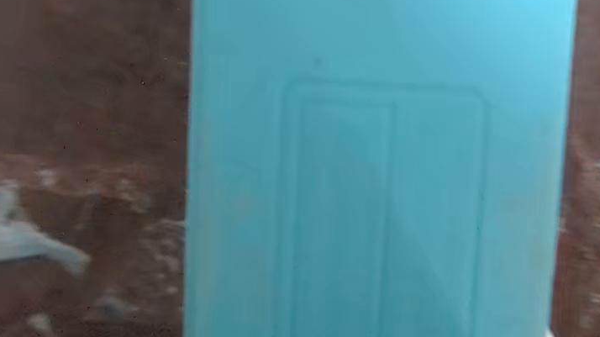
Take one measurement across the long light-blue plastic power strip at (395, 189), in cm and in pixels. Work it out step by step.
Real span ≈ 4.8 cm
Edge pixels: (189, 182), (559, 195)
Apparent span = √((559 − 189)² + (195 − 182)²) = 370 px
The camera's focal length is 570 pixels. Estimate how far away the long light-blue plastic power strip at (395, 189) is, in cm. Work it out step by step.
Depth = focal length × real span ÷ apparent span = 570 × 4.8 ÷ 370 = 7.4 cm
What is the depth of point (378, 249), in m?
0.073
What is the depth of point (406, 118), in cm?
7.2
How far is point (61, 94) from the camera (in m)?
0.113
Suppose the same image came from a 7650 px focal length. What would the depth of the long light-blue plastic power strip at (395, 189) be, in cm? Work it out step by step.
Depth = focal length × real span ÷ apparent span = 7650 × 4.8 ÷ 370 = 99.2 cm
